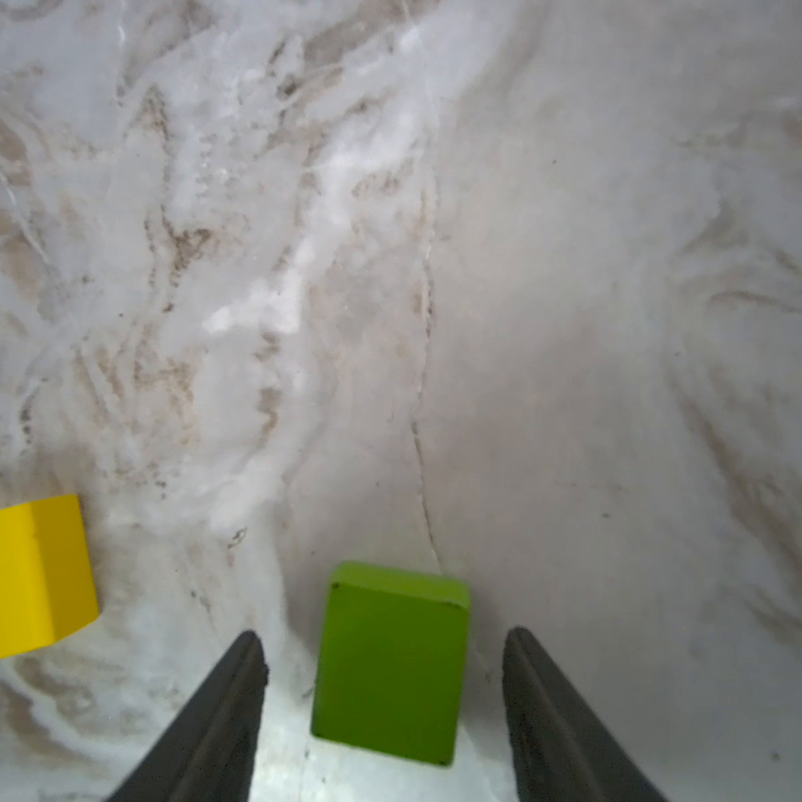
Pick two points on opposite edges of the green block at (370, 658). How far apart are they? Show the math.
Real size ≈ 2.9 cm
Edges: (320, 651), (463, 673)
Size in pixels = sqrt((463 - 320)^2 + (673 - 651)^2) = 145 px
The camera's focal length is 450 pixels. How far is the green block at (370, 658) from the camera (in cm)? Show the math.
Distance from the camera = focal length * real size / size in pixels = 450 * 2.9 / 145 = 9.0 cm
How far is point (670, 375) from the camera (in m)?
0.101
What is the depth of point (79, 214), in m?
0.122
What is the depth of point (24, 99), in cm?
12.6
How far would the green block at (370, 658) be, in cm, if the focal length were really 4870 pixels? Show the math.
Distance from the camera = focal length * real size / size in pixels = 4870 * 2.9 / 145 = 97.4 cm
